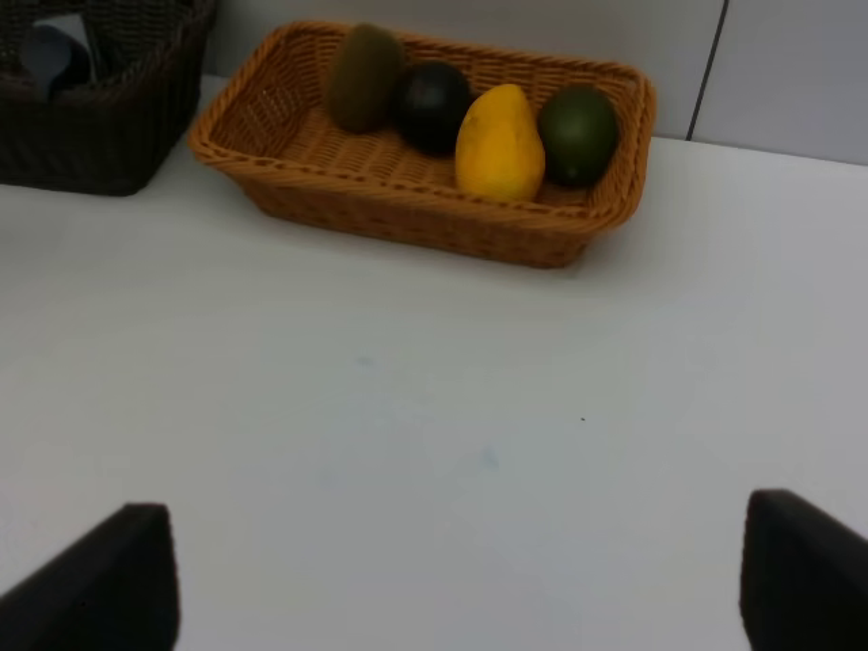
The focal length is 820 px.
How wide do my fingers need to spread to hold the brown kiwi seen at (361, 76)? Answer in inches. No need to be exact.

2in or so.

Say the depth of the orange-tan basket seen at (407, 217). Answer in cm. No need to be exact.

55cm, roughly.

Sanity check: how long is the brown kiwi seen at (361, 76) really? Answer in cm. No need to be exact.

It's 8cm long.

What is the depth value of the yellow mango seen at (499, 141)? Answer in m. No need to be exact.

I'd estimate 0.56m.

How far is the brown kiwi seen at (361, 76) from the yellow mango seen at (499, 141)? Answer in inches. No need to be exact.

~5in

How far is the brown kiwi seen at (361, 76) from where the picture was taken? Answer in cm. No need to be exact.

Somewhere near 62cm.

